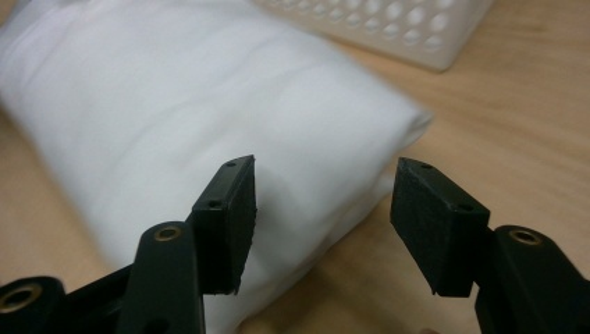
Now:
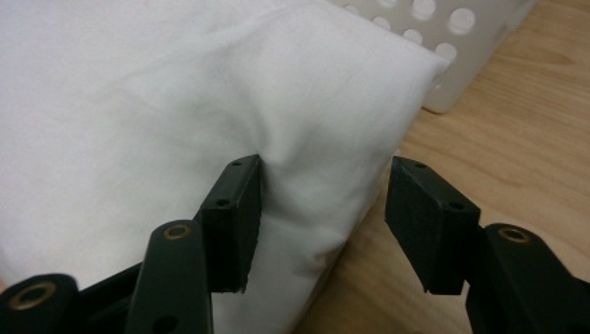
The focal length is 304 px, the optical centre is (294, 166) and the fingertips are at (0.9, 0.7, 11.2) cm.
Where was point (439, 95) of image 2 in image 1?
[435, 56]
